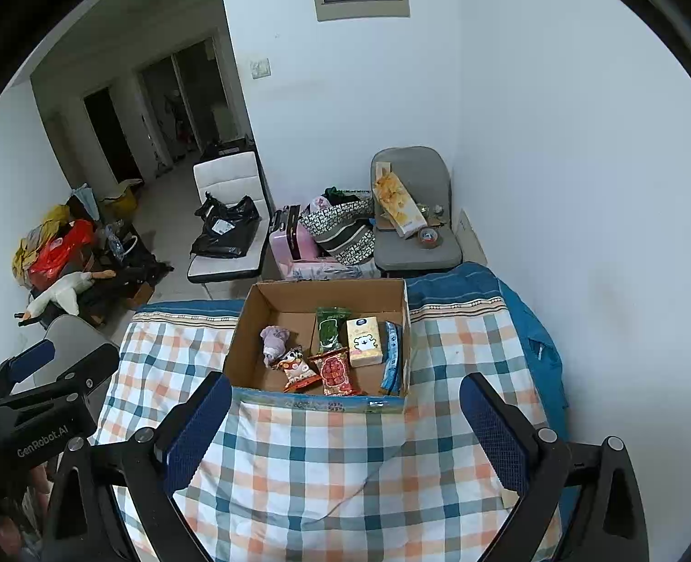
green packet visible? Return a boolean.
true
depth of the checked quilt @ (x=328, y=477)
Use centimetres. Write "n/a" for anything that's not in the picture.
About 40.3 centimetres.
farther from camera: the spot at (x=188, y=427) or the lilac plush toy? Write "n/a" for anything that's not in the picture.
The lilac plush toy, it's more distant.
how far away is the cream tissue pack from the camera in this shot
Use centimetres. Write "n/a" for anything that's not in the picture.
53.7 centimetres.
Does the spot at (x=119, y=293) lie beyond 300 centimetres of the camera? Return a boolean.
false
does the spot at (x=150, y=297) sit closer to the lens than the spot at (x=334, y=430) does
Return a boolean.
false
